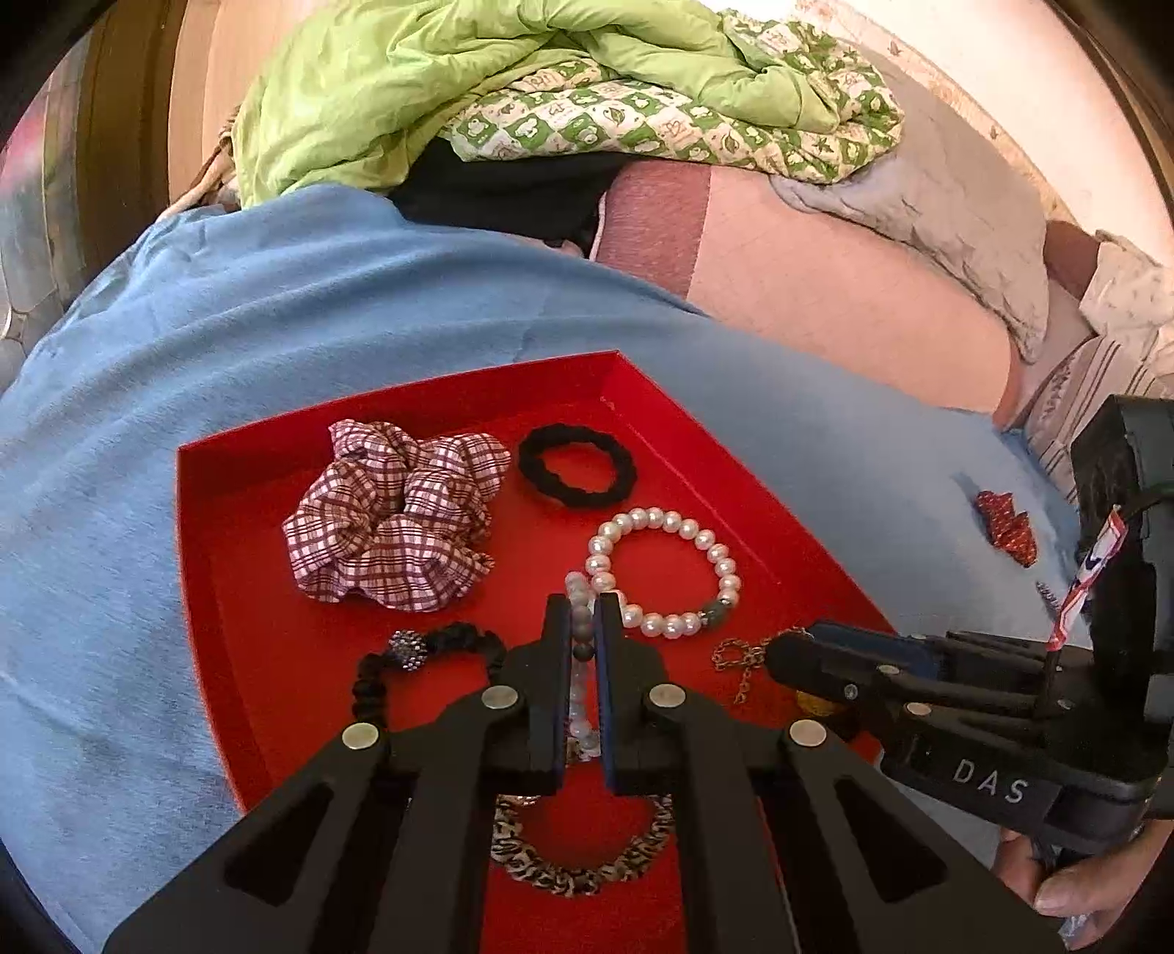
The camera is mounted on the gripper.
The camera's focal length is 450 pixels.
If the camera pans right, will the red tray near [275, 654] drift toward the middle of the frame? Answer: no
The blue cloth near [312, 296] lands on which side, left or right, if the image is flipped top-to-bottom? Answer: left
